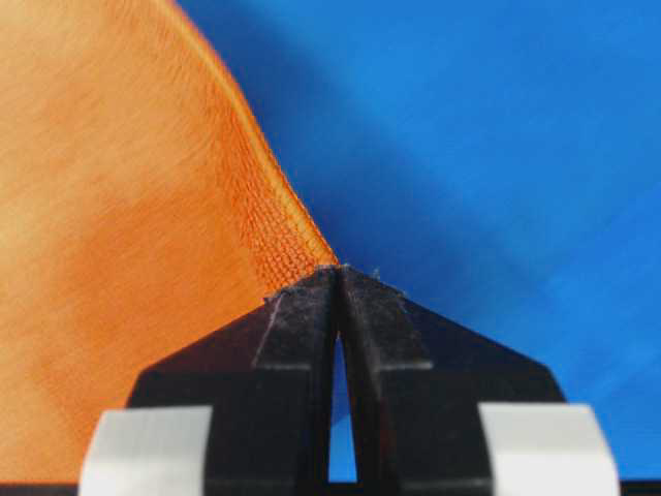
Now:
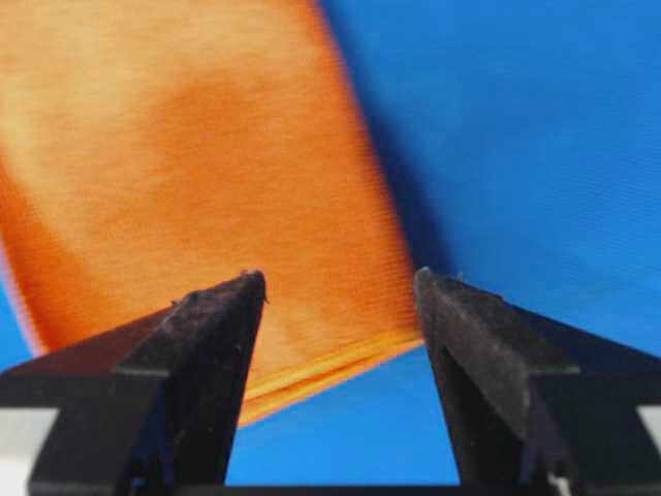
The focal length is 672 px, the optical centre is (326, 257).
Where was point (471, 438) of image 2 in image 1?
on the gripper
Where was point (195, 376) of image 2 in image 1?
on the gripper
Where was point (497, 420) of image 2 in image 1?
on the gripper
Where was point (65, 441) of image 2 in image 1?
on the gripper
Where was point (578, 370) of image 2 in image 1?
on the gripper
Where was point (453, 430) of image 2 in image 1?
on the gripper
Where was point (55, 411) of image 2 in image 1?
on the gripper
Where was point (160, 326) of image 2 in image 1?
on the gripper
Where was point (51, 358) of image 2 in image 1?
on the gripper
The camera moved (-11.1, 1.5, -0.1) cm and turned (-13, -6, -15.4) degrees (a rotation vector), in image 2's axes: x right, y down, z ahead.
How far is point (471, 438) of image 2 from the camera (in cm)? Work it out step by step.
In image 1: it moves with the camera, so can't triangulate
Depth by eye ≈ 11.9 cm
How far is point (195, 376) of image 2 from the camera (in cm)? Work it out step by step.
In image 1: it moves with the camera, so can't triangulate
Depth by eye ≈ 10.4 cm
